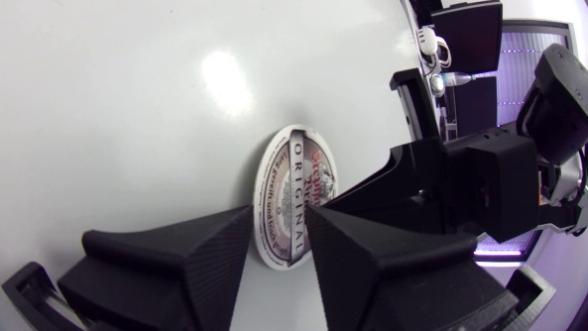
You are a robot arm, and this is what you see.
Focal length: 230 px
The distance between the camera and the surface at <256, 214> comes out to 0.12 metres.
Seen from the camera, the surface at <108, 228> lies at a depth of 0.07 metres.
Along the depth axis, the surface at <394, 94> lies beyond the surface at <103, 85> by 0.28 metres.
